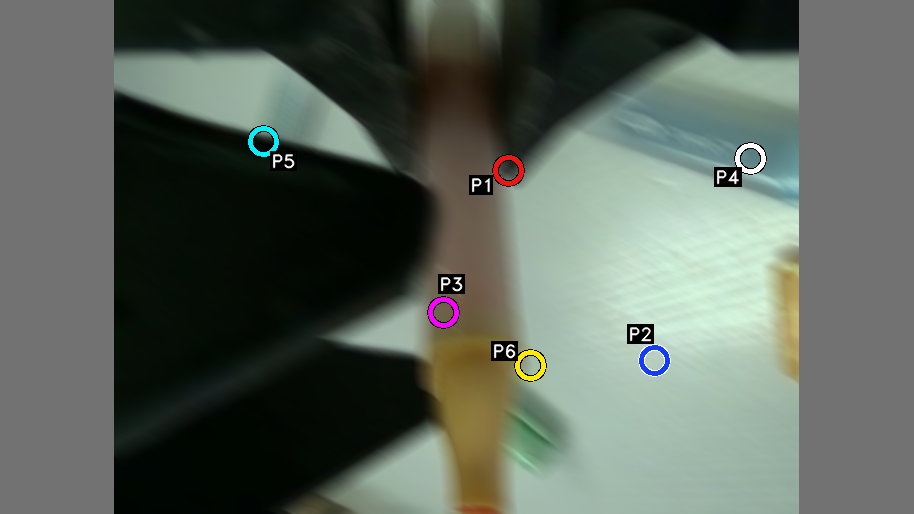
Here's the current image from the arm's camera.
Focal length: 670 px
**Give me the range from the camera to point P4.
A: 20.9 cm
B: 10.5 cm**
A

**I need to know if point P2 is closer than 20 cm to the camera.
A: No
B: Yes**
A

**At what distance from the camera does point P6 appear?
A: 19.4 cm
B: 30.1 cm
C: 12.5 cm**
B

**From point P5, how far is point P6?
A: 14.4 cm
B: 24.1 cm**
B

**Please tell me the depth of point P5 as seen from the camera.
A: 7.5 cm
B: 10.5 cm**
A

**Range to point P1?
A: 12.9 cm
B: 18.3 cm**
A

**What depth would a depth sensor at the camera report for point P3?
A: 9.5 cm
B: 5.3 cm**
A

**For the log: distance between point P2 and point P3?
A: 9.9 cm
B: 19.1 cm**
B

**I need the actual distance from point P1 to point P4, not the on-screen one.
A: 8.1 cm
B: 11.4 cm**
B

